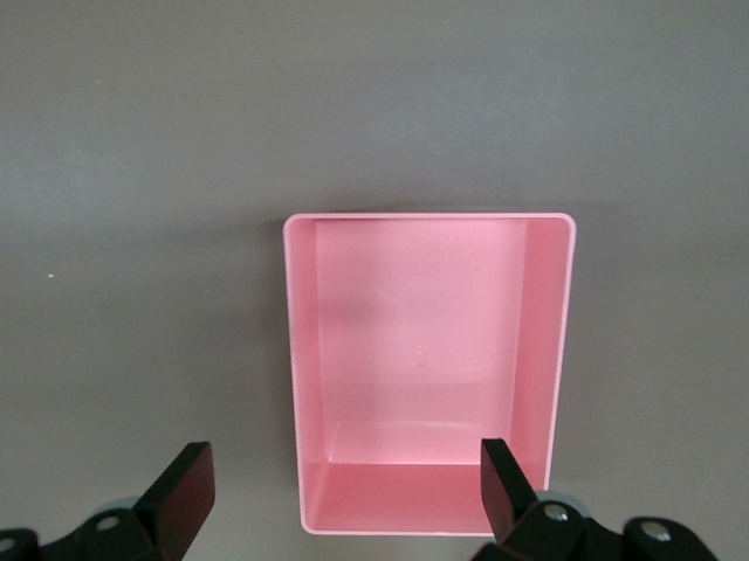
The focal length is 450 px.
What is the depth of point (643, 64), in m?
0.425
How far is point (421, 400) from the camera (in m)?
0.522
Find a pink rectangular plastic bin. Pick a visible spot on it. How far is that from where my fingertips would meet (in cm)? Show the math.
Where the fingertips would meet: at (347, 447), depth ≈ 16.4 cm
Pink rectangular plastic bin: at (544, 350), depth ≈ 42.8 cm
Forward = object depth - fingertip depth = 42.8 - 16.4 = 26.4 cm
Right of the fingertips ≈ 16.9 cm
Down from the fingertips ≈ 0.4 cm
Total distance = √(forward² + right² + down²) = √(26.4² + 16.9² + 0.4²) = 31.3 cm
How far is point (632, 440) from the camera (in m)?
0.527
